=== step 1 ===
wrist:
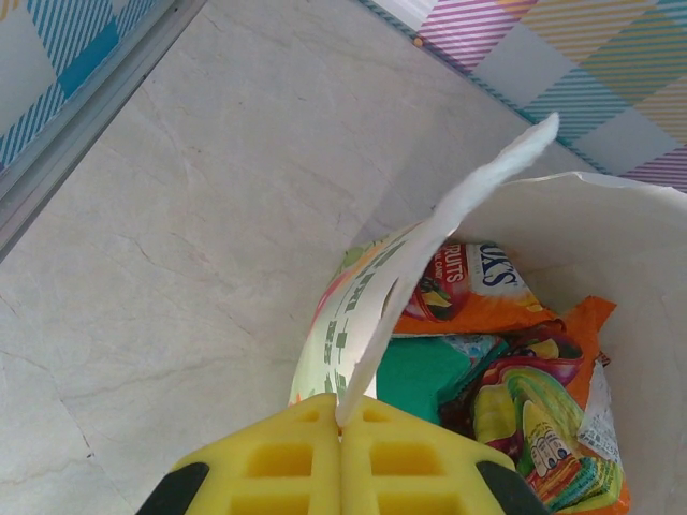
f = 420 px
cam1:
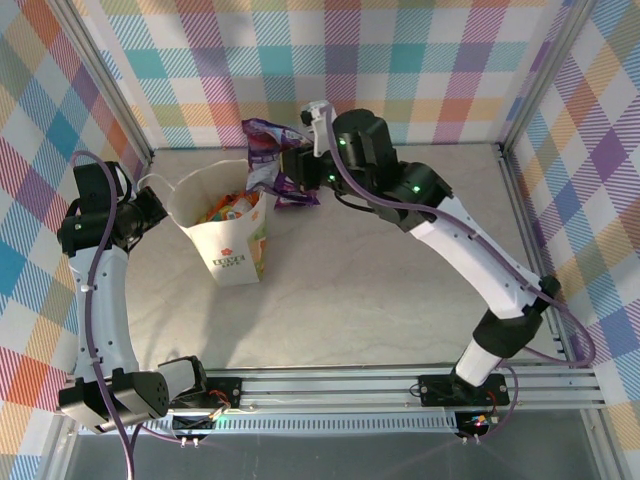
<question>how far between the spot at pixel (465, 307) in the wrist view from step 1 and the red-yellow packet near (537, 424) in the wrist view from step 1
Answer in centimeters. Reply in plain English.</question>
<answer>It's about 7.5 centimetres.</answer>
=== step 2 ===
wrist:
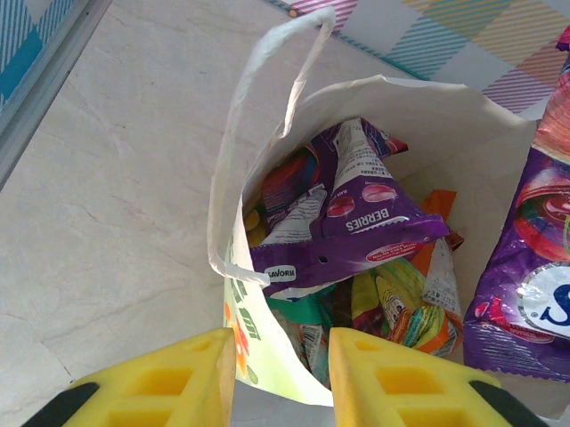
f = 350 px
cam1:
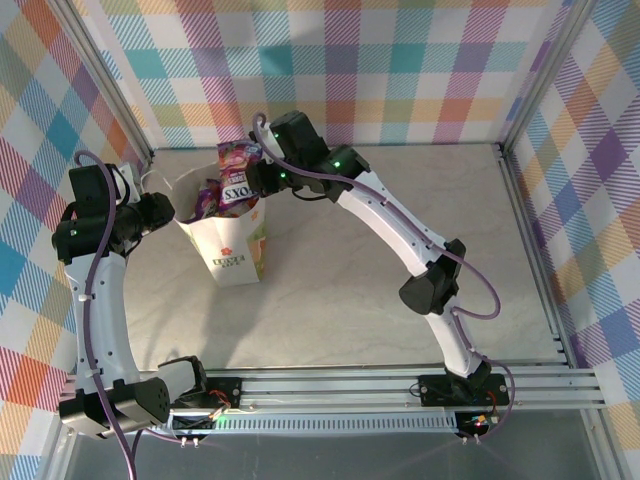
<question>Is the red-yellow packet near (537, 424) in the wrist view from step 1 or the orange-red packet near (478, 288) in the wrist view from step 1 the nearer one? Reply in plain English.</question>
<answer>The red-yellow packet, by the look of it.</answer>
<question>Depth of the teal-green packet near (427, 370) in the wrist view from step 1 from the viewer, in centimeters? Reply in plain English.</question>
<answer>The depth is 24.4 centimetres.</answer>
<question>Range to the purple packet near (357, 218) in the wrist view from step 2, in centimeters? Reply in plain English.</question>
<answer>Around 19.0 centimetres.</answer>
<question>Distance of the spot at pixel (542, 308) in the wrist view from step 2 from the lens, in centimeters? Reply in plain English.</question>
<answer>The depth is 15.5 centimetres.</answer>
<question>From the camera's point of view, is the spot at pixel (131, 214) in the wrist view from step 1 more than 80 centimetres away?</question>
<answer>no</answer>
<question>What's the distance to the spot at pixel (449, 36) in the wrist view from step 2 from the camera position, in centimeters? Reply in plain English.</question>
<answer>I'd say 51.9 centimetres.</answer>
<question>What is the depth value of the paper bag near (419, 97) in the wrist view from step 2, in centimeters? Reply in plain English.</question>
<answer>I'd estimate 20.4 centimetres.</answer>
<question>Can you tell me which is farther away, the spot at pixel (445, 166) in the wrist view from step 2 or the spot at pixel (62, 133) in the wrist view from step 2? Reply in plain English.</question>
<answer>The spot at pixel (62, 133) in the wrist view from step 2, it's more distant.</answer>
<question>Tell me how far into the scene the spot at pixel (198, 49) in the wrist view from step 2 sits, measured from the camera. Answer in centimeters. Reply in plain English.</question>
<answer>Roughly 45.4 centimetres.</answer>
